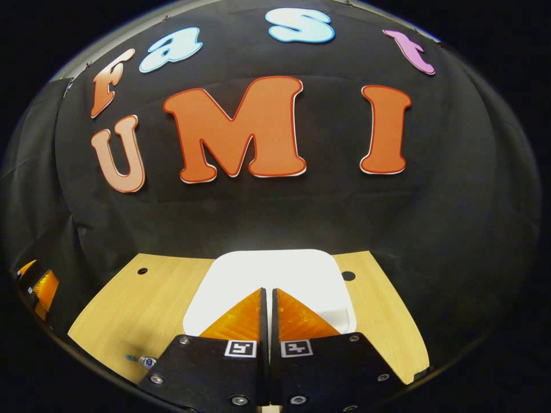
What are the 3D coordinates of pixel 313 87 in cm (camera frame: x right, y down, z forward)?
(9.5, -32.6, 34.9)

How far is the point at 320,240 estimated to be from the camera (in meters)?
0.579

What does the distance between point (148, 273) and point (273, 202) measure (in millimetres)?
569

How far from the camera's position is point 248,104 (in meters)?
0.375

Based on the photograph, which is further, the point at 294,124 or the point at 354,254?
the point at 354,254

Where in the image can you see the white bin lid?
(271, 272)

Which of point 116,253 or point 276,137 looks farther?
point 116,253

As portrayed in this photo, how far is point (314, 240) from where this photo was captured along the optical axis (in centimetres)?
58.0

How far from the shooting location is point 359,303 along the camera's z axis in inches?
15.74

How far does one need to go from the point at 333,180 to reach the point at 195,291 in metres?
0.555

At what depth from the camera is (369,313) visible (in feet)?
1.170

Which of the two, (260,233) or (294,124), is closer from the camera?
(294,124)

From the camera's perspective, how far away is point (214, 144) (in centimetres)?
42.9

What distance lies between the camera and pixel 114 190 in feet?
1.675

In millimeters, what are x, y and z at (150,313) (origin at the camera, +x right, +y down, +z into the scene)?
(-363, 357, 356)

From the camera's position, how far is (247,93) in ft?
1.182

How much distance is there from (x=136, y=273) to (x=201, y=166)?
0.551 meters

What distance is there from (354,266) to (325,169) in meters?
0.383
